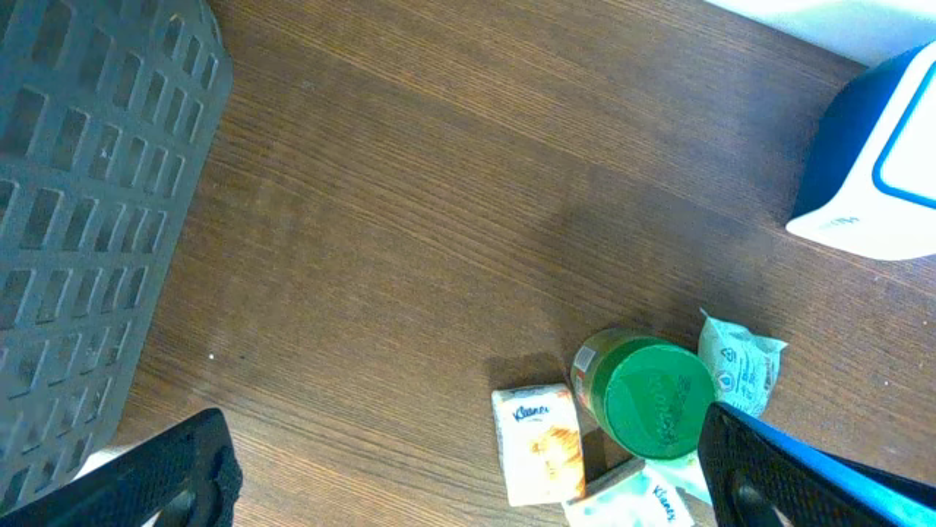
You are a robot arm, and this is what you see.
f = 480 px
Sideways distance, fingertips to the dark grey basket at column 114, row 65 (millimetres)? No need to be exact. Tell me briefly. Roughly 163mm left.
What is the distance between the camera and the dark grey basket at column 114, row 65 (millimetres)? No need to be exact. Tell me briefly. Maybe 217mm.
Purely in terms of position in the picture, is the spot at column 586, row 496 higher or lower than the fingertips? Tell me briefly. The spot at column 586, row 496 is lower in the picture.
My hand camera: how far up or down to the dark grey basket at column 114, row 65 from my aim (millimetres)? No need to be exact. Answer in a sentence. Shift 59mm up to line up.
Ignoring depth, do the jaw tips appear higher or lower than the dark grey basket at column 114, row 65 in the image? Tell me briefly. The jaw tips are lower in the image.
